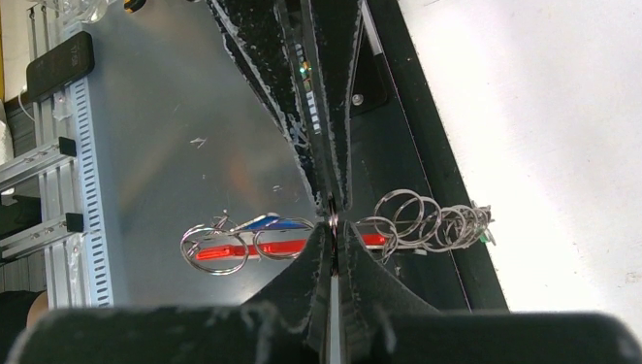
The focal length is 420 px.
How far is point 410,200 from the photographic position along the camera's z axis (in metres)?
0.455

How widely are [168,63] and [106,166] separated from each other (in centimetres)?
18.3

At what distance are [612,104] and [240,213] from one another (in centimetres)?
43.6

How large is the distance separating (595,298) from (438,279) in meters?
0.147

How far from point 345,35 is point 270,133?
441 millimetres

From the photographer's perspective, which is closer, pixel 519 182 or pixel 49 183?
pixel 519 182

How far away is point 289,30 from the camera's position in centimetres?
10.9

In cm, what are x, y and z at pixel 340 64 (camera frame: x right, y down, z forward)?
(0.6, -3.2, 11.6)

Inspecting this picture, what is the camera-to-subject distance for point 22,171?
2.264ft

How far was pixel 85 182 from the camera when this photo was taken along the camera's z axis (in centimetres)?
65.8

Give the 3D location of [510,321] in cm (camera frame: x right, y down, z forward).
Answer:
(1.5, 1.1, 3.2)

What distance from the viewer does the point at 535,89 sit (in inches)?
17.01

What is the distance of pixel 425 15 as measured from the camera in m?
0.491

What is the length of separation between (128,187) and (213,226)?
0.557 ft

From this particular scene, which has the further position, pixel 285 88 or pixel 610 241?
pixel 610 241

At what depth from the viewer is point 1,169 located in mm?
709

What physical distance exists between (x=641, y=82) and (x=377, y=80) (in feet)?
0.887

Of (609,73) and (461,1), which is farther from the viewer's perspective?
(461,1)

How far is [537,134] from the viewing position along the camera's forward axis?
42.4cm

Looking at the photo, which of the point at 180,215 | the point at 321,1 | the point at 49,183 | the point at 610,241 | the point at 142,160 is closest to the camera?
the point at 321,1

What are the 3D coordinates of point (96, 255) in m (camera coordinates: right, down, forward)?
(-0.329, 0.108, 0.627)

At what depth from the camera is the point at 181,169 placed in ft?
1.941

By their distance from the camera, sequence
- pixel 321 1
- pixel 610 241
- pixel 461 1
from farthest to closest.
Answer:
1. pixel 461 1
2. pixel 610 241
3. pixel 321 1
